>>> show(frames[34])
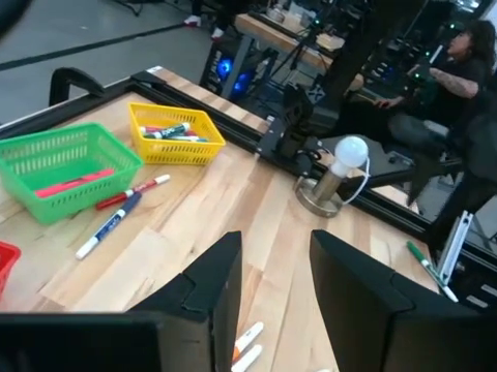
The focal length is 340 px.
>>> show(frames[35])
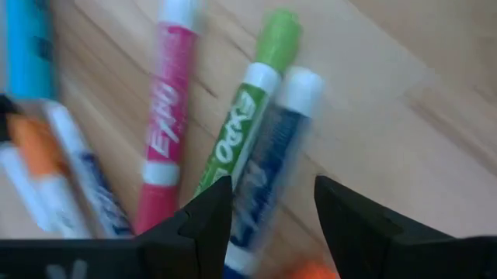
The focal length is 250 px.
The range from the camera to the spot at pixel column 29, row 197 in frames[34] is 369 millimeters.
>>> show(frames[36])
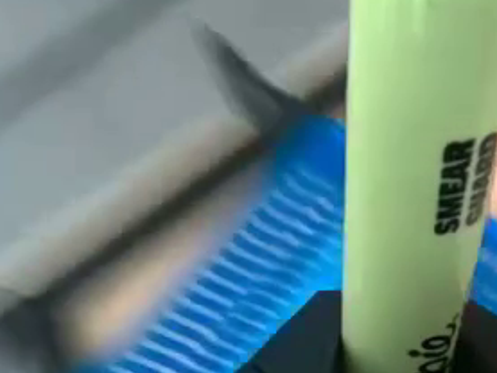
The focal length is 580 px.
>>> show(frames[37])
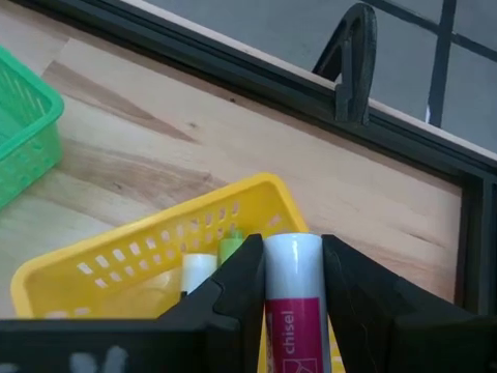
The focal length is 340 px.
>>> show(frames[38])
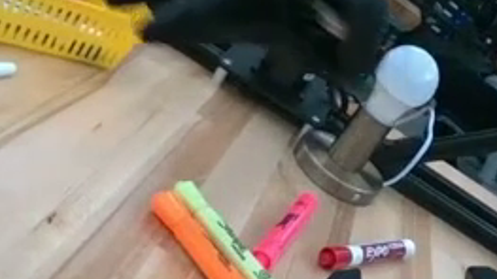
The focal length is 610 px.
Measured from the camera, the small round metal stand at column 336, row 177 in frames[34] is 626 millimeters away.
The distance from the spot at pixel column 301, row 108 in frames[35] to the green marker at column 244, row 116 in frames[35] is 25 millimeters.
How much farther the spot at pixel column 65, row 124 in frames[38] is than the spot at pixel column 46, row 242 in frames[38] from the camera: 100 millimeters.
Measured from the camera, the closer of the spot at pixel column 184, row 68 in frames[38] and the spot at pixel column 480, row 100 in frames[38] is the spot at pixel column 184, row 68 in frames[38].
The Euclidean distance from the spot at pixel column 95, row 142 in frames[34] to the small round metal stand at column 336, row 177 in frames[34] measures 415 millimeters.
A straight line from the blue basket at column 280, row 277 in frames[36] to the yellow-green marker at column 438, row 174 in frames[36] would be 180 millimeters long.
